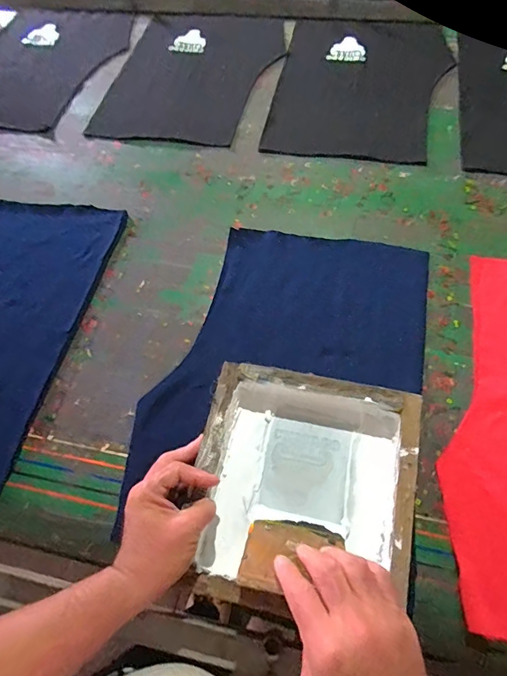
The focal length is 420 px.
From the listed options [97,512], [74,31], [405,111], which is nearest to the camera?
[97,512]

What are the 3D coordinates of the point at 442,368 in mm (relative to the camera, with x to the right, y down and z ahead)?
(254, 41, 559)

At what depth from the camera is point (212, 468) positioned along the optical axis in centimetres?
48.4

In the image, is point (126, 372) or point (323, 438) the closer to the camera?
point (323, 438)

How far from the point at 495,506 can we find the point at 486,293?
0.296 m

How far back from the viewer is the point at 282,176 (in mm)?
746

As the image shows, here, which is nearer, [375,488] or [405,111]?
[375,488]

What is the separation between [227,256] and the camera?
0.667 meters

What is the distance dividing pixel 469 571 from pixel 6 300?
730mm

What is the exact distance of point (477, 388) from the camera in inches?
21.17

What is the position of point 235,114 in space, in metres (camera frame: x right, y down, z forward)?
(-0.037, -0.448, 0.831)

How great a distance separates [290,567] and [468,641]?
223mm

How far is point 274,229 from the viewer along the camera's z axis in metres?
0.685

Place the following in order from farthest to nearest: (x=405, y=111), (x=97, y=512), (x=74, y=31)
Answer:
(x=74, y=31)
(x=405, y=111)
(x=97, y=512)

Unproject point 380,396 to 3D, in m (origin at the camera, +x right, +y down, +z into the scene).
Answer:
(0.154, 0.071, 0.502)

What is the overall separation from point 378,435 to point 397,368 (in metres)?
0.100

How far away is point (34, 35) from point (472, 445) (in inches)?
50.57

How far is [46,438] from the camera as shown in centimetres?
54.7

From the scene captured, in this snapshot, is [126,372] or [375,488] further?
[126,372]

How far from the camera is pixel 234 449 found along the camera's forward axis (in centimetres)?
52.4

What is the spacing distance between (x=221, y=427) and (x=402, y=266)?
37.3cm

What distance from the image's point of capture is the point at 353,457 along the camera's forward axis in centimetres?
50.7

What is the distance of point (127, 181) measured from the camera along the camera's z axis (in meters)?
0.767
